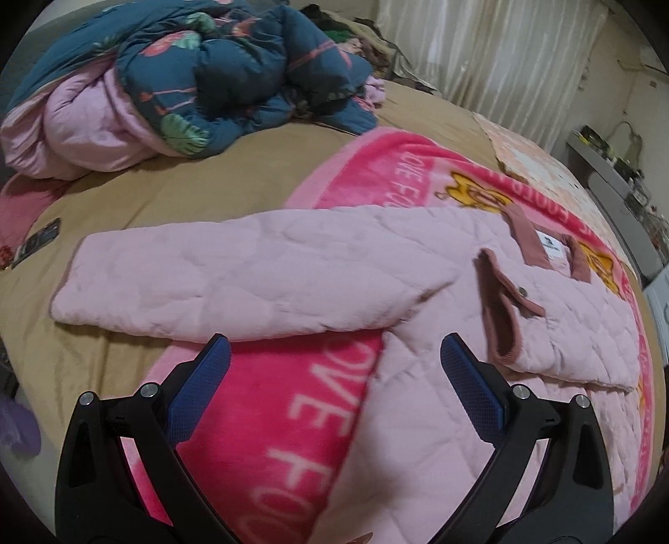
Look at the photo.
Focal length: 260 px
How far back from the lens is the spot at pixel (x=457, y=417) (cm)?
16.3
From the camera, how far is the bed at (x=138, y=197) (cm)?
34.7
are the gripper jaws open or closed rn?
open
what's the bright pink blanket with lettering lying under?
the pale pink quilted jacket
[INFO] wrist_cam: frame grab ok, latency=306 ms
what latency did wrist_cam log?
306 ms
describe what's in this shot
A two-jaw gripper faces a pale pink quilted jacket spread on a bright pink blanket on a bed, with a bunched-up blue patterned comforter behind and a pale curtain in the background.
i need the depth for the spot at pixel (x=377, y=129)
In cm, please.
54.1
